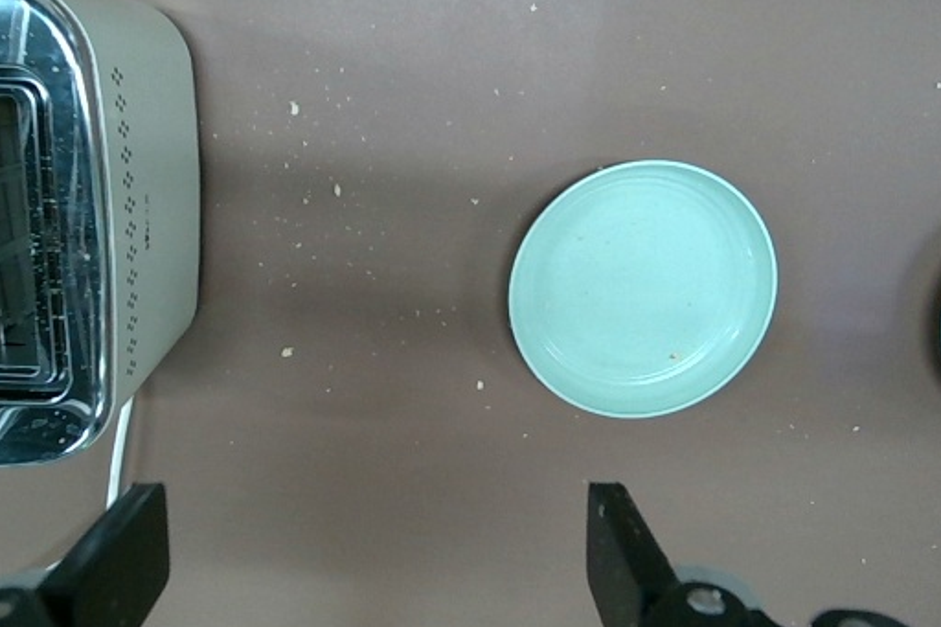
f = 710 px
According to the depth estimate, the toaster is 322 mm from the camera.
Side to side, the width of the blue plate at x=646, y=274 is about 199 mm.
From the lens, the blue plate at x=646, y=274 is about 536 mm away.
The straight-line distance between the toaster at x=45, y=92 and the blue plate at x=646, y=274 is 413 mm.
